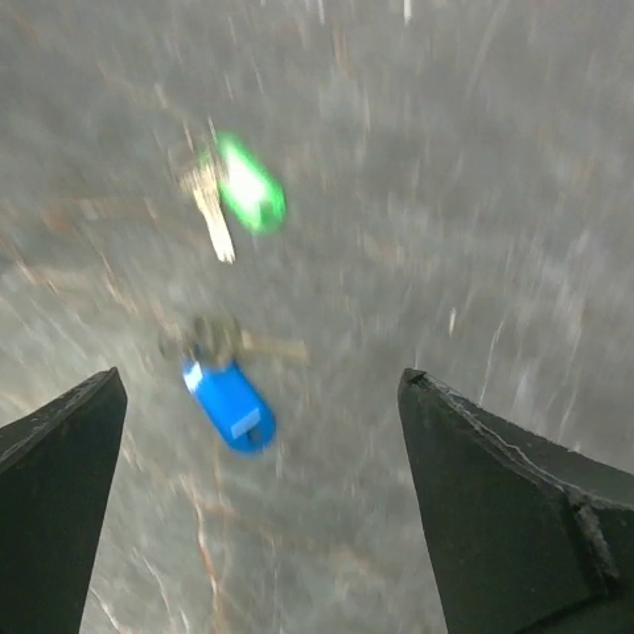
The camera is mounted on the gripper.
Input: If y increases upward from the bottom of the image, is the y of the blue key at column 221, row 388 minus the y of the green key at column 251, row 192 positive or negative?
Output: Negative
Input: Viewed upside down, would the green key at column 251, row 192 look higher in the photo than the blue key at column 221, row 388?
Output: No
